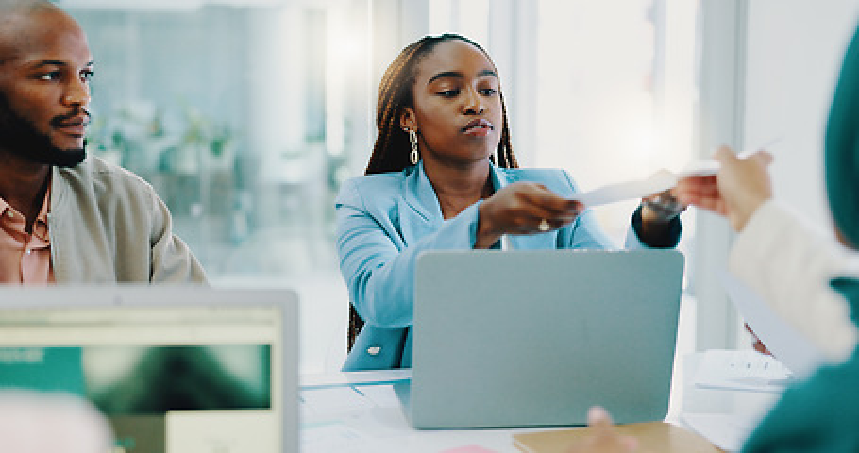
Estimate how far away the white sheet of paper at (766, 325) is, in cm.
89.3
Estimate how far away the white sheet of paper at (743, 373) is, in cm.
130.4
